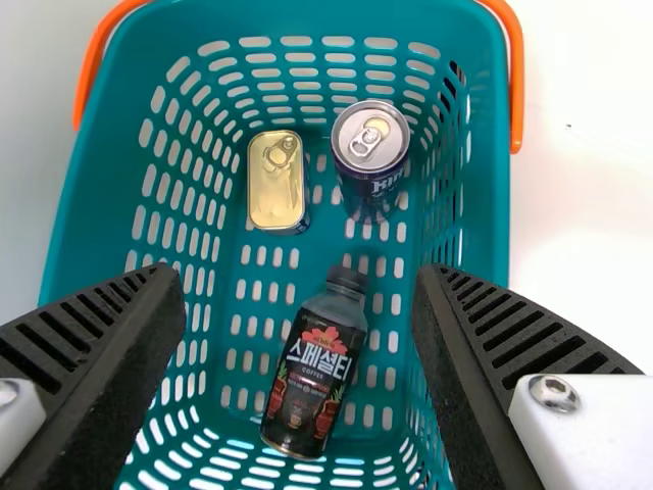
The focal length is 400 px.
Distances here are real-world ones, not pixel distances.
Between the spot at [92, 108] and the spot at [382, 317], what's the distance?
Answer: 30.1 cm
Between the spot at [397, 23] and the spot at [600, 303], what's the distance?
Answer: 23.5 cm
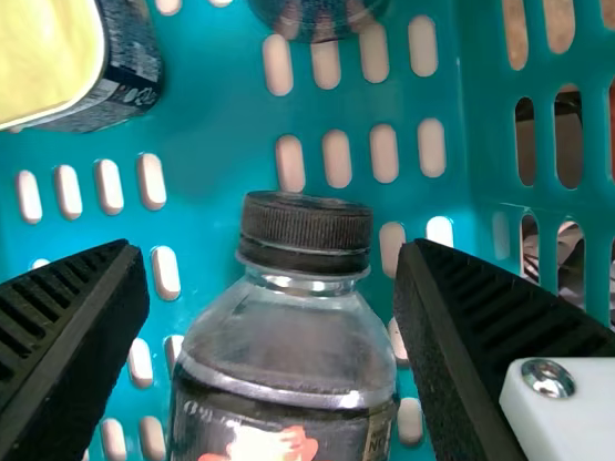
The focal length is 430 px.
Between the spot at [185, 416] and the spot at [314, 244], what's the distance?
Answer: 5.6 cm
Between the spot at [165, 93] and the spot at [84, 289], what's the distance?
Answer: 9.4 cm
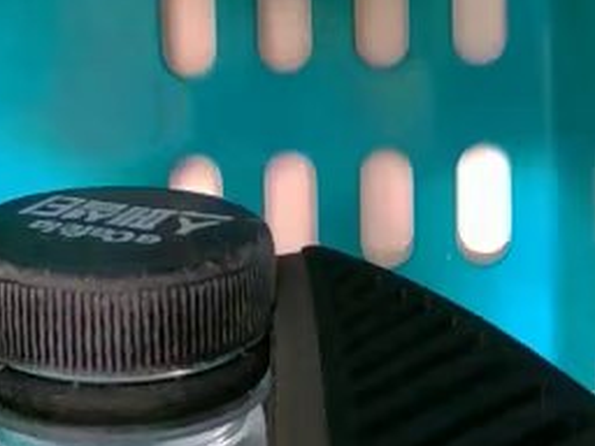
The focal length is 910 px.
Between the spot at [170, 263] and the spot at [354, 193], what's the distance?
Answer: 7.6 cm
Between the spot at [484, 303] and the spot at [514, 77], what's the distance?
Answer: 4.2 cm
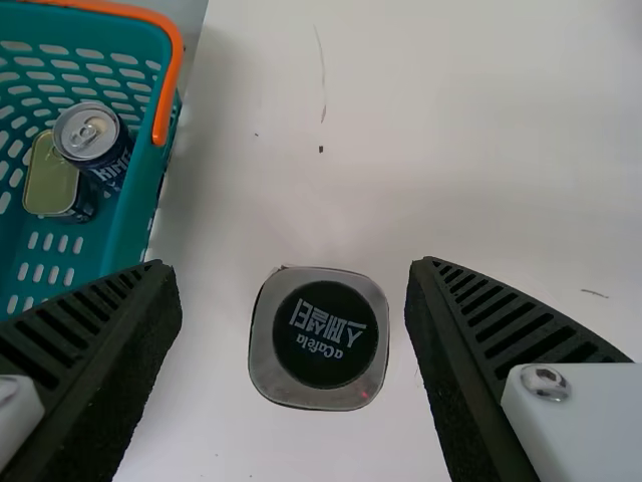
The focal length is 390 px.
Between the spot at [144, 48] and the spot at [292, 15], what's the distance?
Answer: 14.3 cm
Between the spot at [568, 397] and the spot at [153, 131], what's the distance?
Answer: 27.7 cm
